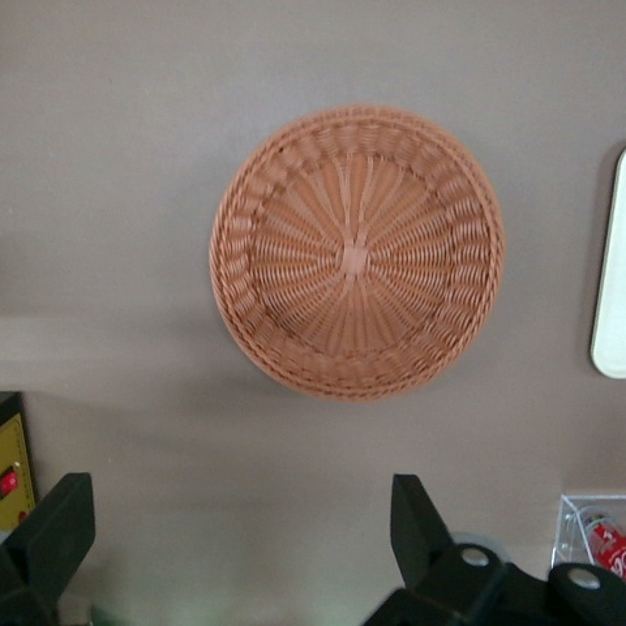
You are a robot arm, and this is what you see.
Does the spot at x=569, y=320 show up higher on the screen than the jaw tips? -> yes
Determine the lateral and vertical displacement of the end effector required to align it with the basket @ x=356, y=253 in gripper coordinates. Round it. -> right 9 cm, up 6 cm
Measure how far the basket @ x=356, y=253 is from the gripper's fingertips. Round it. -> roughly 41 cm
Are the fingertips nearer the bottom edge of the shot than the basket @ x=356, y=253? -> yes
